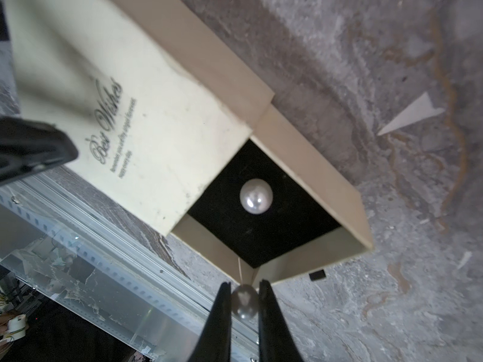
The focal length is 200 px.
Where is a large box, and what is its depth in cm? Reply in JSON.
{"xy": [126, 73], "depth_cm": 6.3}
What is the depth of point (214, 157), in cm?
7.0
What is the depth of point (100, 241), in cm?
22.8
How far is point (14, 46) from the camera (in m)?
0.069
